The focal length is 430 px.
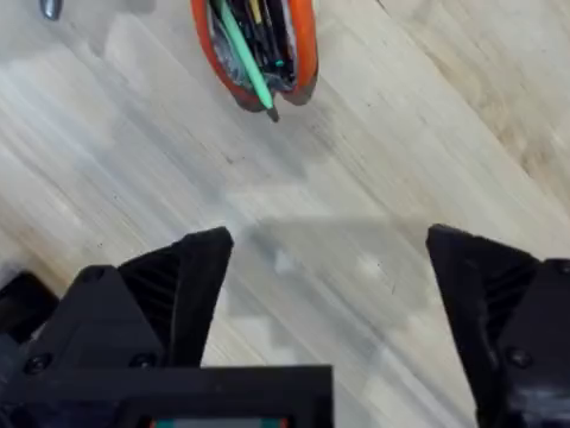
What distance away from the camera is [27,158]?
16.16 inches

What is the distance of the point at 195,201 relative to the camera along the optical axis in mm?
416

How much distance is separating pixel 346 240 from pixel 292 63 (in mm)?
171

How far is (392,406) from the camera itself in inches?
16.92

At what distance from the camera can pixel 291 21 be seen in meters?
0.324

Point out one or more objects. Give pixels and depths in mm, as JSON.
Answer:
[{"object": "bag", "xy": [296, 48], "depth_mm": 333}]

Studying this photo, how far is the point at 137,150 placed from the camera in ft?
1.352

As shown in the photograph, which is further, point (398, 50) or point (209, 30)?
point (398, 50)

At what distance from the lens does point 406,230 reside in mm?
421

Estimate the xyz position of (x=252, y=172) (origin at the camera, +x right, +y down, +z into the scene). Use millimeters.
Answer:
(-30, -39, 415)

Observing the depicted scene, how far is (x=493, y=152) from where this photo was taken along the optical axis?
1.376 feet

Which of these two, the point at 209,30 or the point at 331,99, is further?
the point at 331,99

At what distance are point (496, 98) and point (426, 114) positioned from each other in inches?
2.95

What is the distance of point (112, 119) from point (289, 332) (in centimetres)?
25.7

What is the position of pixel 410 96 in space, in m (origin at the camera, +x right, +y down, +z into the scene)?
(0.123, -0.115, 0.415)

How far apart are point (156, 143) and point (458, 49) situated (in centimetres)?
30.6

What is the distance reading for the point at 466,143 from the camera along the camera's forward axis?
1.372 feet
